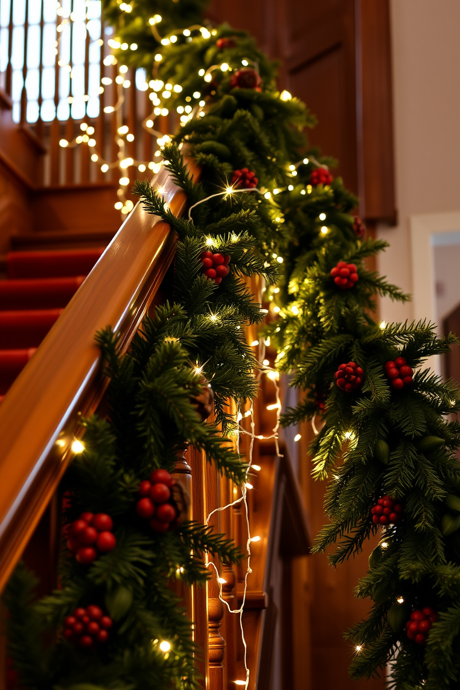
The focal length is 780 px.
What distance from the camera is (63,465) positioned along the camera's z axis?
0.88 meters

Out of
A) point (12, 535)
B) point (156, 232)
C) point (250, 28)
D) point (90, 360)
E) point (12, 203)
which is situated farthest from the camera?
point (250, 28)

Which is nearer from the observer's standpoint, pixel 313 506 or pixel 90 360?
pixel 90 360

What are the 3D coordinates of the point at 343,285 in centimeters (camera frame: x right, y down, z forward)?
(25, -13, 172)

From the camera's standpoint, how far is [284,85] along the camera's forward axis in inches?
157

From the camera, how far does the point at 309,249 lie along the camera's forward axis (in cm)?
196

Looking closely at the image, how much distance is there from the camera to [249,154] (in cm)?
173

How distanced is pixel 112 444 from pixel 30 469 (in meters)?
0.14

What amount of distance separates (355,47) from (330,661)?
2.93 m

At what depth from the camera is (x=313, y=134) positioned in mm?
3868

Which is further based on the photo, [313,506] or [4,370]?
[313,506]

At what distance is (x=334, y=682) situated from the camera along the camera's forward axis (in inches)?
141

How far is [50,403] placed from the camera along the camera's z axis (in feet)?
2.89

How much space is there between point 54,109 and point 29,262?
1.12 meters

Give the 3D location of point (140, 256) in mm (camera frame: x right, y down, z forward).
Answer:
(-131, -131, 1156)

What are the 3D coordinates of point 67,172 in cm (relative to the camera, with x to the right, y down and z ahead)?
(-79, -83, 382)

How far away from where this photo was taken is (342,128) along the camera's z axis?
12.5 feet

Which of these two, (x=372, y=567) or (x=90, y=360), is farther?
(x=372, y=567)

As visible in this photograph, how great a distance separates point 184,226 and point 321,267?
0.56m

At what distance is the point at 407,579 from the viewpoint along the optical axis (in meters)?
1.30

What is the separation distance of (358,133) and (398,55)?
670 mm

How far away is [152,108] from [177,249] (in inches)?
138

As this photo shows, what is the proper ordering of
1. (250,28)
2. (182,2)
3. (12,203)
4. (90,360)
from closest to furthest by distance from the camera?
(90,360) → (182,2) → (12,203) → (250,28)
